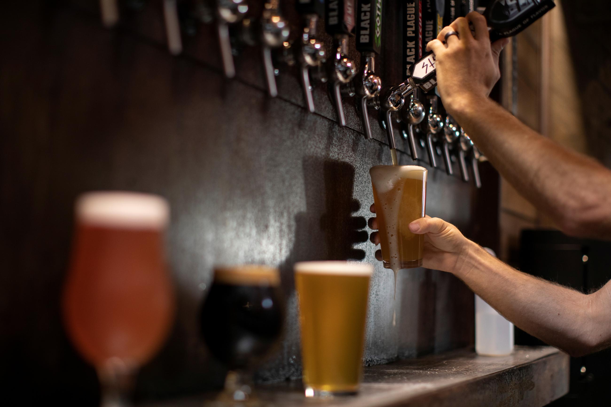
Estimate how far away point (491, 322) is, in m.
1.906
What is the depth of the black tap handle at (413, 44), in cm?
167.0
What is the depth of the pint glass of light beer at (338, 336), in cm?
91.7
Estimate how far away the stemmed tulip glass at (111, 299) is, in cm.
61.4
